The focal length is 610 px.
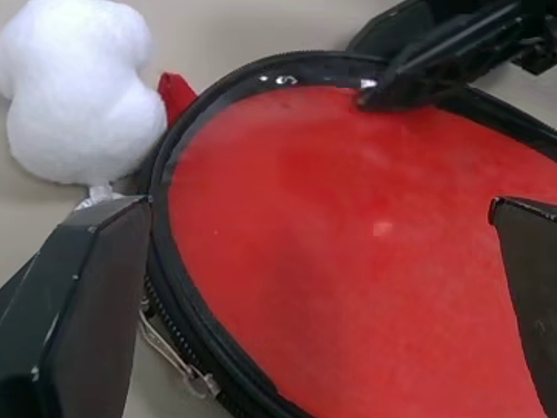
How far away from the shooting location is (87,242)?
76 millimetres

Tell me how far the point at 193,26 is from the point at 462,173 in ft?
0.43

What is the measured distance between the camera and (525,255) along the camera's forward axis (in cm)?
9.3

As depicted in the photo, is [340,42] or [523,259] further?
[340,42]

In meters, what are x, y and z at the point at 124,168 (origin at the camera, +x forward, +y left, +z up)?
(0.195, 0.050, 0.013)

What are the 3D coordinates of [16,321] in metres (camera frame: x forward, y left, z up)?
(0.065, 0.028, -0.012)

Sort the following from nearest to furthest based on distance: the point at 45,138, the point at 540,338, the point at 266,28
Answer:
the point at 540,338, the point at 45,138, the point at 266,28

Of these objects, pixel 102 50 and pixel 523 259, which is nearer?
pixel 523 259

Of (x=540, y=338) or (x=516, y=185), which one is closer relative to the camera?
(x=540, y=338)

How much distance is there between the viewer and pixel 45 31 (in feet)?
0.59

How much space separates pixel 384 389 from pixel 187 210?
75mm

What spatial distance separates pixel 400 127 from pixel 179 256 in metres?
0.11

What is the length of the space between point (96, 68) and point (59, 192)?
0.143ft

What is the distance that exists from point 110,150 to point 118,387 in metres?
0.12

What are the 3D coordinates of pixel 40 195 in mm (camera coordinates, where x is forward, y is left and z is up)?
(196, 77, 5)

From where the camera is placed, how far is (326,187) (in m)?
0.20

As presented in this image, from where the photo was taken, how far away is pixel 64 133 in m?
0.18

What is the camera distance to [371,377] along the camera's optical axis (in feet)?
0.54

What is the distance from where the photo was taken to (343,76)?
0.23 m

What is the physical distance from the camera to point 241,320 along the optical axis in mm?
167

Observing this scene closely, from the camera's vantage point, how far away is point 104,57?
184 millimetres

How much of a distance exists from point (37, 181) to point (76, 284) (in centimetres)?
14.2

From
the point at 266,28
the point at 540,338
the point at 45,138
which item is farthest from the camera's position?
the point at 266,28
